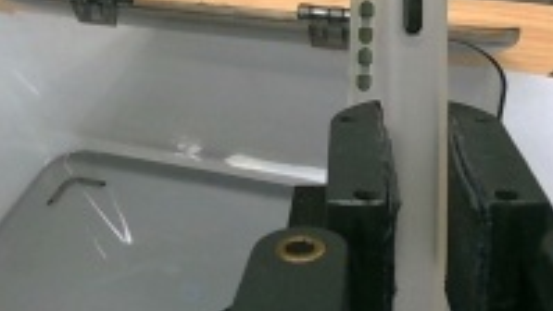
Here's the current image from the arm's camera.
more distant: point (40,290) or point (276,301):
Point (40,290).
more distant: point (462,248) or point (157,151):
Point (157,151).
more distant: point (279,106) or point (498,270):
Point (279,106).
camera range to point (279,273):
67 mm.
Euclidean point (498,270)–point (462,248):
7 mm.
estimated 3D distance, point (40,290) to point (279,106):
143 mm.
